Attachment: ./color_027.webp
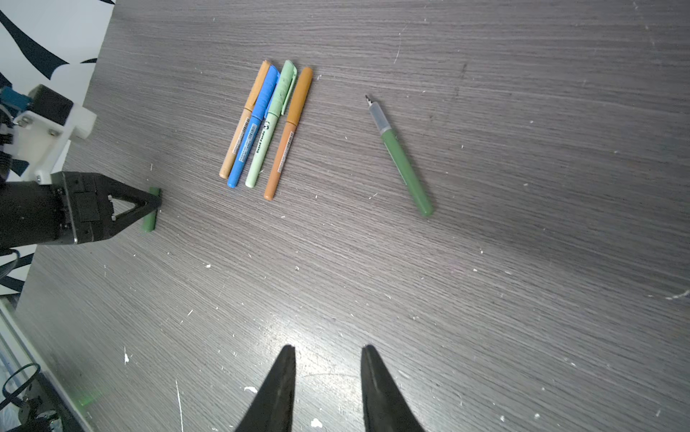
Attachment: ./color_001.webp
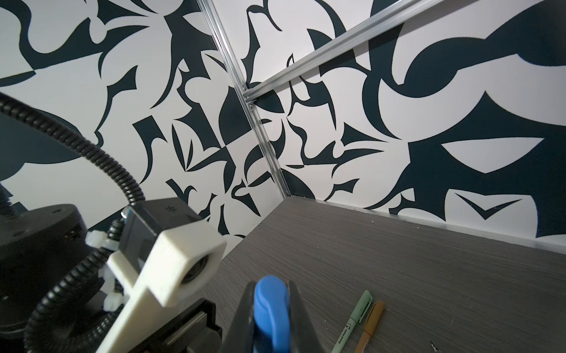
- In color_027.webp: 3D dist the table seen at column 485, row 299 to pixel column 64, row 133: 41.5 centimetres
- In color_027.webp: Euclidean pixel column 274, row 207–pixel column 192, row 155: 15.2 centimetres
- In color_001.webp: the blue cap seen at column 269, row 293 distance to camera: 8.2 centimetres
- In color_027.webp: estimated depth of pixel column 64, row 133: 24.2 centimetres
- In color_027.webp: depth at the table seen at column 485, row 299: 18.6 centimetres
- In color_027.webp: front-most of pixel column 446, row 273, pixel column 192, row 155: pixel column 446, row 273
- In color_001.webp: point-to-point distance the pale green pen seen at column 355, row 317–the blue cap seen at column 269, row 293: 35.3 centimetres
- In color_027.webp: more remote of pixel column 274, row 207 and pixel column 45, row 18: pixel column 45, row 18
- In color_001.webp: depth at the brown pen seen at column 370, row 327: 32.4 centimetres
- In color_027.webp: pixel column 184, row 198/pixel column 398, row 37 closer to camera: pixel column 398, row 37
